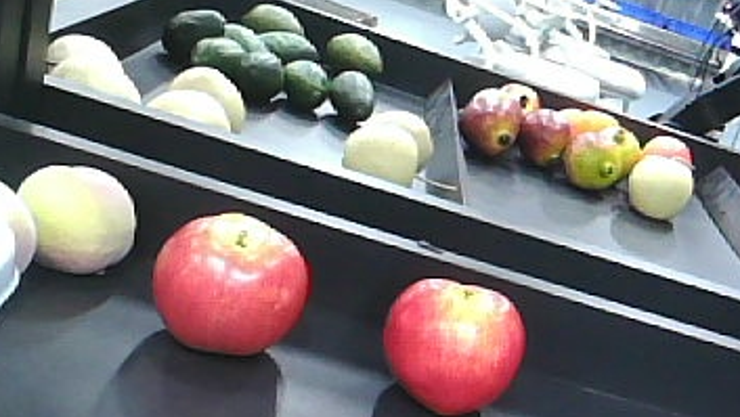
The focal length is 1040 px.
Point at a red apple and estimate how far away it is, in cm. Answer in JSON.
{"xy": [229, 275], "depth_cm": 66.0}
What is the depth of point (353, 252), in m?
0.80
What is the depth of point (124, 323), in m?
0.70
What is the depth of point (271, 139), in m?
1.14
